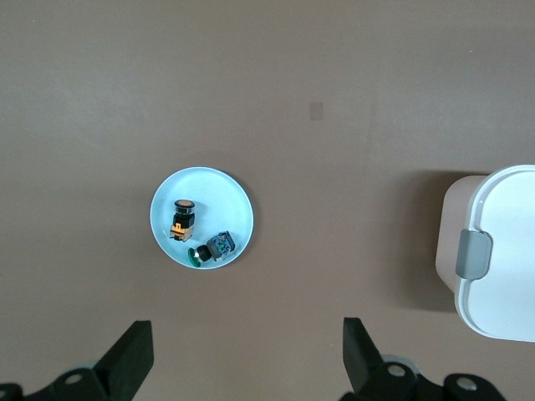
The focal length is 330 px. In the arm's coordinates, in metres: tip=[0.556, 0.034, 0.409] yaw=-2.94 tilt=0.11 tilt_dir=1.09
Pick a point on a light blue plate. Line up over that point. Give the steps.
Light blue plate: at (223, 209)
Going straight down, the gripper lands at: (280, 199)
Error right in the image ~ -0.101 m
Error up in the image ~ -0.016 m
Image right, in the arm's axes = (cos(yaw), sin(yaw)) = (cos(-2.94), sin(-2.94)) = (-0.980, -0.200)
Image up, in the arm's axes = (-sin(yaw), cos(yaw)) = (0.200, -0.980)
Move = error right * image right + error up * image up = -0.101 * (-0.980, -0.200) + (-0.016) * (0.200, -0.980) = (0.096, 0.036) m
Target = tip + move = (0.556, 0.034) + (0.096, 0.036) = (0.652, 0.070) m
Distance to move = sqrt(0.096**2 + 0.036**2) = 0.103 m
Lined up to begin with (within 0.02 m)? 0.103 >= 0.02, so no
